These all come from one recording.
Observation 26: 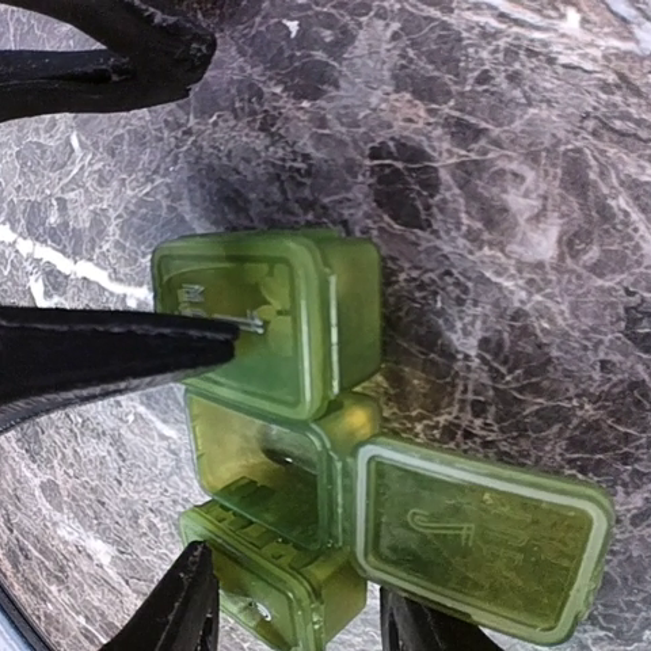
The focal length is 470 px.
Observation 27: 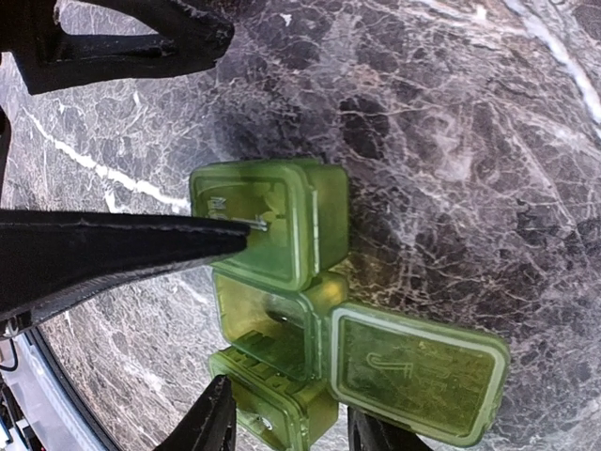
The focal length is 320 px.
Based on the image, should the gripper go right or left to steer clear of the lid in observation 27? left
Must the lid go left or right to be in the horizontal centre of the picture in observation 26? left
